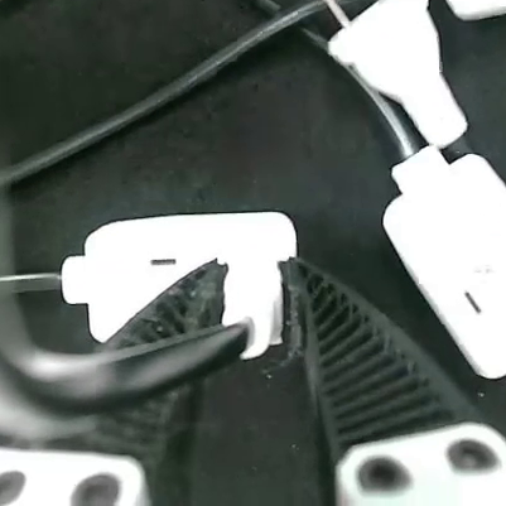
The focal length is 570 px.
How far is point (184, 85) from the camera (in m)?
0.146
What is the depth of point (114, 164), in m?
0.148
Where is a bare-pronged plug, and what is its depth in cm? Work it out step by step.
Location: (393, 46)
Endpoints: (365, 80), (426, 11)
Apparent size = sqrt((426 - 365)^2 + (80 - 11)^2) = 92 px
Physical size ≈ 2.1 cm
Depth = focal length * physical size / apparent size = 570 * 2.1 / 92 = 13.0 cm
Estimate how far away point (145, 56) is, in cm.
14.6
